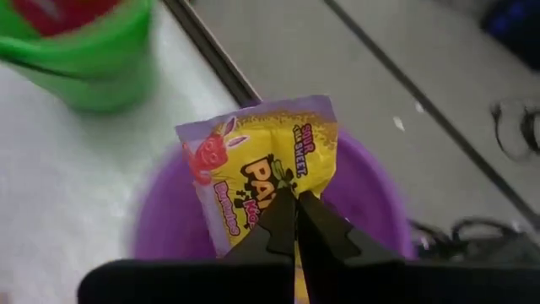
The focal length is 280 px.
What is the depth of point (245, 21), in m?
1.484
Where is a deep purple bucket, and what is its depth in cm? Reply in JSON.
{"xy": [171, 233], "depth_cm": 17.1}
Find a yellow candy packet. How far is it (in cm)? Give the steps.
Location: (259, 150)
Opposite edges: (197, 192), (336, 149)
Size in the image = √((336 − 197)² + (192 − 149)²) = 145 px
Physical size ≈ 6.0 cm
Depth = focal length × physical size / size in the image = 280 × 6.0 / 145 = 11.6 cm
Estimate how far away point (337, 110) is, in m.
1.356
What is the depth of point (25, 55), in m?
0.180
